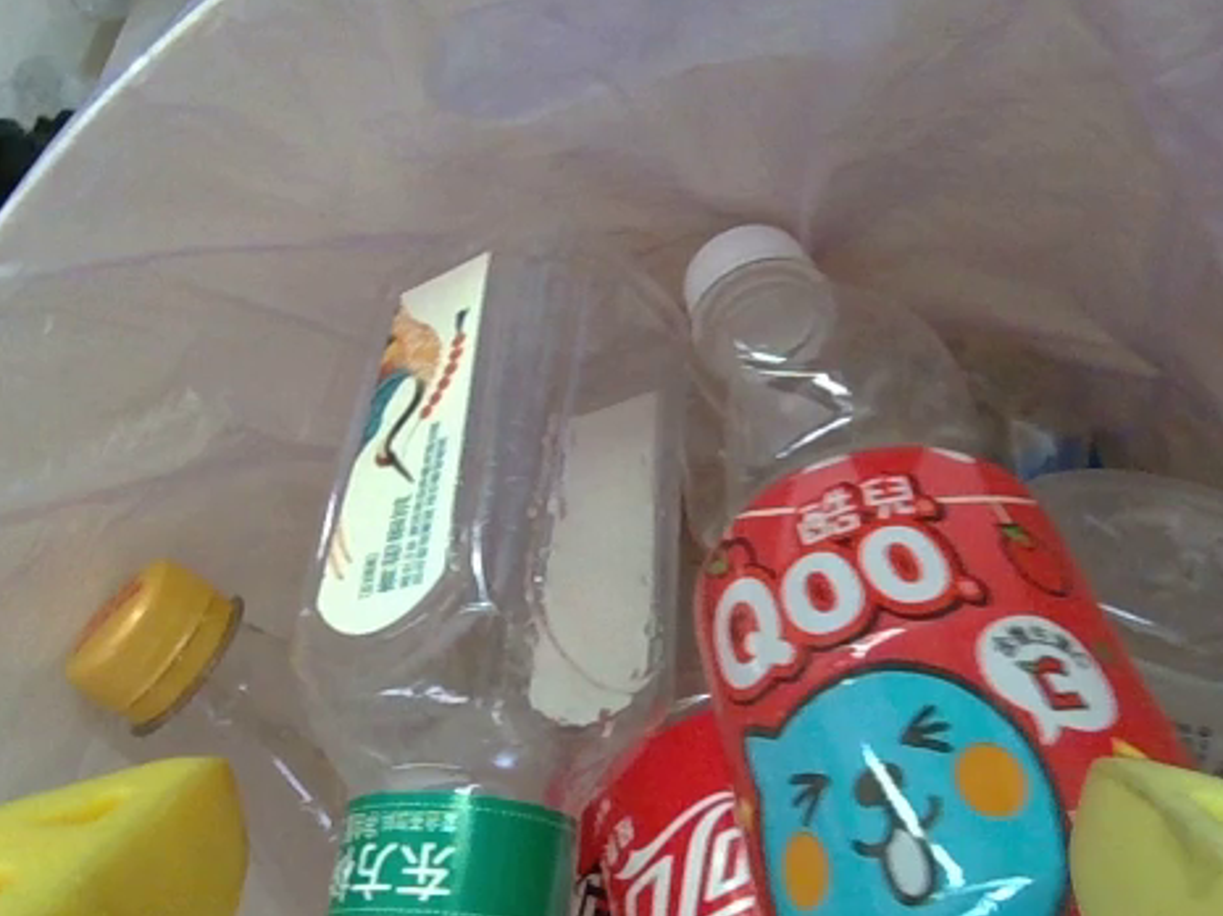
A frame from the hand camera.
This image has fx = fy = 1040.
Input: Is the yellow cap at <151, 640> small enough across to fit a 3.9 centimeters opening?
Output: yes
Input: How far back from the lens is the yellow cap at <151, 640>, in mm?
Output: 194 millimeters
